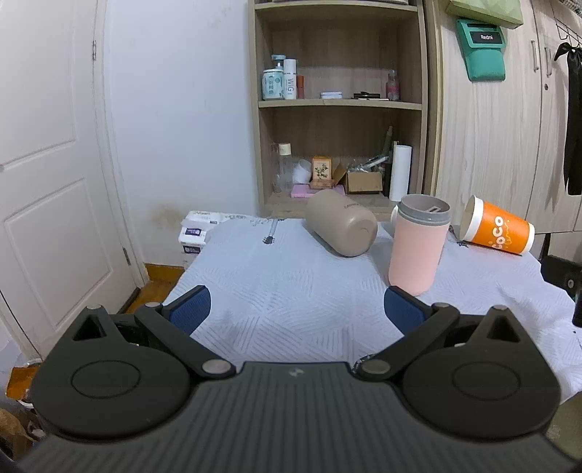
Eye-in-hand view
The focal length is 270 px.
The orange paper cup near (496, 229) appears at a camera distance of 35.4 centimeters.
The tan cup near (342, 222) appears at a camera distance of 36.4 centimeters.
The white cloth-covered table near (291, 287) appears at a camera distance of 33.4 centimeters.
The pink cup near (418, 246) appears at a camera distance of 26.7 centimeters.
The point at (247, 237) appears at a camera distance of 45.5 centimeters.
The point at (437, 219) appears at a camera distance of 24.8 centimeters.
